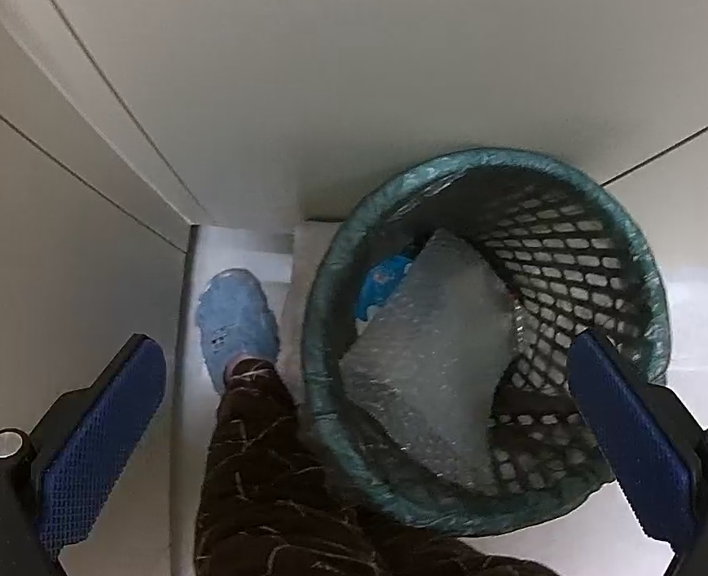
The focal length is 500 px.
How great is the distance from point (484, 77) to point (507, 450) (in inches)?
12.98

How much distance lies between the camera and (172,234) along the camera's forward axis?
24.70 inches

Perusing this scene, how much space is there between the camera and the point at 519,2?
168 mm

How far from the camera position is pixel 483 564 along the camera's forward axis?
1.419ft

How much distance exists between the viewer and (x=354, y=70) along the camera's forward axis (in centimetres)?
24.0

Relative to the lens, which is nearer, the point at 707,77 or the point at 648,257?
the point at 707,77

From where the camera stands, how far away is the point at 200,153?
0.40m

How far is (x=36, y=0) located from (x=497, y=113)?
26.1cm

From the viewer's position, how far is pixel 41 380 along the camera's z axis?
0.31m

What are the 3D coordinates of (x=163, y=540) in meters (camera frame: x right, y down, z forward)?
(-0.312, 0.433, 0.721)

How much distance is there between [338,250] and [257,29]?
0.15m

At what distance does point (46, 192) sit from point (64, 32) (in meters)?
0.12

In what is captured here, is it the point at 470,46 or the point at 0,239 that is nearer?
the point at 470,46

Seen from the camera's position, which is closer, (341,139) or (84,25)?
(84,25)

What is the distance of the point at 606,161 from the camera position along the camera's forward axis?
0.33 metres

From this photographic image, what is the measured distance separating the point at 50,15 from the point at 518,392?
19.88 inches

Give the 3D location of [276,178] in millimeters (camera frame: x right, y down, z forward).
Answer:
(-72, -100, 452)

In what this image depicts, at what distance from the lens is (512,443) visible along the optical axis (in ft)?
1.42

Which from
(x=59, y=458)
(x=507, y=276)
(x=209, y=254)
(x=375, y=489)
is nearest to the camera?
(x=59, y=458)

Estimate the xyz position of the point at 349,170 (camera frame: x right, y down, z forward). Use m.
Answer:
(-0.003, -0.097, 0.407)

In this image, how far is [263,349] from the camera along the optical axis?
761 millimetres

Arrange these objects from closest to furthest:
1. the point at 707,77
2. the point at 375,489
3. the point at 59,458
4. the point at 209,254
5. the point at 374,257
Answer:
the point at 59,458 < the point at 707,77 < the point at 375,489 < the point at 374,257 < the point at 209,254

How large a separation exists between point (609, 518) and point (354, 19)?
3.462 feet
